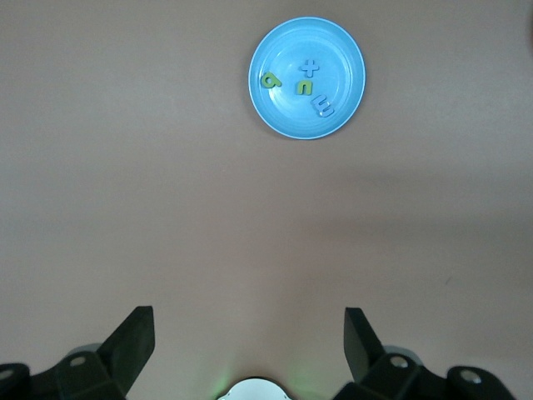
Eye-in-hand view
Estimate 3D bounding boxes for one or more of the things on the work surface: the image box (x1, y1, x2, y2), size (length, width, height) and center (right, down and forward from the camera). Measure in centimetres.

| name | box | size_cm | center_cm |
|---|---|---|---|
| blue plate | [248, 17, 366, 139] | [19.6, 19.5, 2.0] | [7.0, -20.9, 56.6] |

